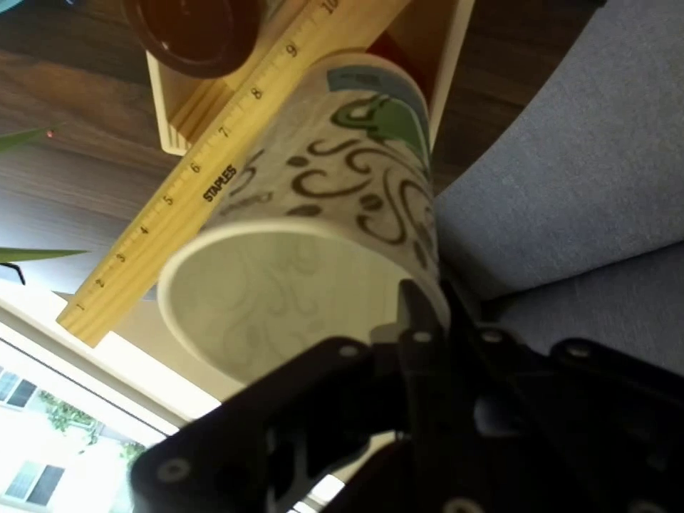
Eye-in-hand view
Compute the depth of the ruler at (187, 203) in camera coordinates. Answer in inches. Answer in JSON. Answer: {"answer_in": 10.1}
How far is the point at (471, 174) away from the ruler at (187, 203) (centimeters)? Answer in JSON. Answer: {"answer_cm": 89.7}
